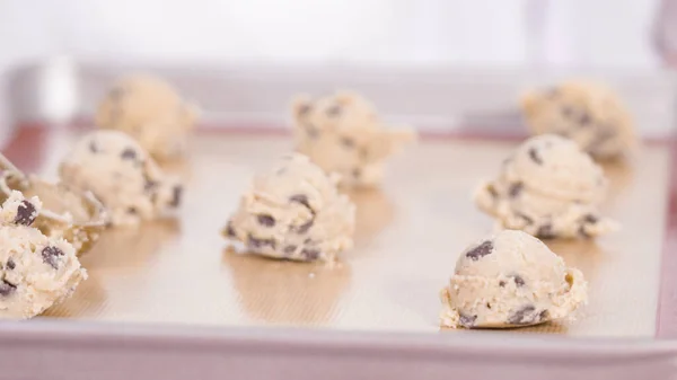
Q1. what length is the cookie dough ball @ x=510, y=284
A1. Roughly 4.6 centimetres.

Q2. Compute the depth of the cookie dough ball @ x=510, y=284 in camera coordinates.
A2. Close to 59.9 centimetres.

